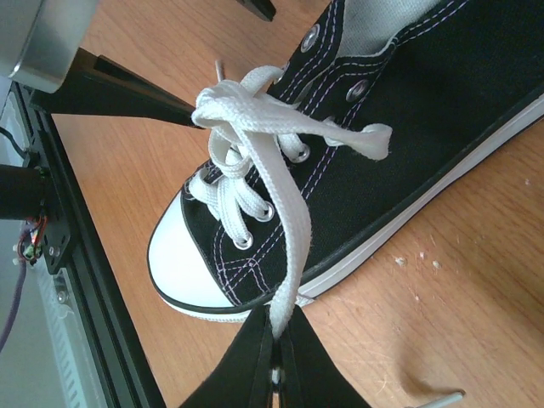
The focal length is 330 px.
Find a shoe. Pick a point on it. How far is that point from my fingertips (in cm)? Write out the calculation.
Where the fingertips would meet: at (276, 321), depth ≈ 9.5 cm
Shoe: at (443, 76), depth ≈ 11.1 cm
Forward = object depth - fingertip depth = 11.1 - 9.5 = 1.6 cm
Right of the fingertips ≈ 5.6 cm
Down from the fingertips ≈ -7.6 cm
Distance = √(forward² + right² + down²) = √(1.6² + 5.6² + (-7.6)²) = 9.6 cm
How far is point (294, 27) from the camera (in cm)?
19.4
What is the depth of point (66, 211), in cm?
35.1
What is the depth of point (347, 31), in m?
0.105
